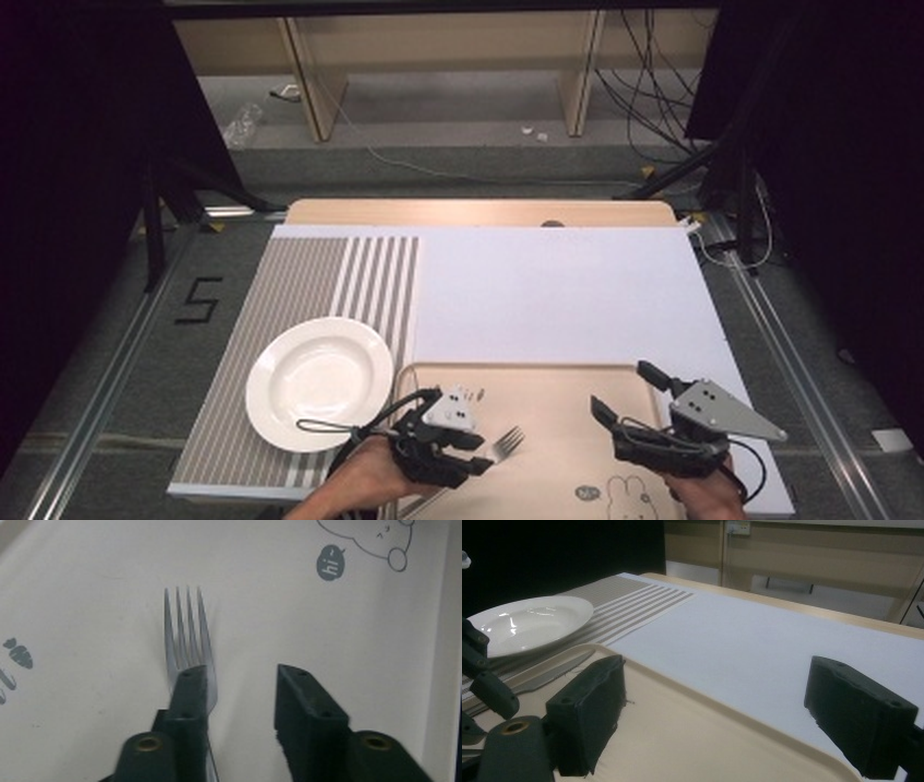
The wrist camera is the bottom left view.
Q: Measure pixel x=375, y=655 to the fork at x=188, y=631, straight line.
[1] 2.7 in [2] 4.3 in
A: 2
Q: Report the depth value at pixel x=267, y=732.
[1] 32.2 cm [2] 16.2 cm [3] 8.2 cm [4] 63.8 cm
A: 2
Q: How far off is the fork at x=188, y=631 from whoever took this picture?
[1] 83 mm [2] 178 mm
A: 2
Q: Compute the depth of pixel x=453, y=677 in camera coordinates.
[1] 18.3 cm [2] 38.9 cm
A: 1
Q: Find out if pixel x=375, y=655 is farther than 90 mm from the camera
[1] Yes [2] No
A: 1
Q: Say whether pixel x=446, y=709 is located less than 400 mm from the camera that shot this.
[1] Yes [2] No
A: 1
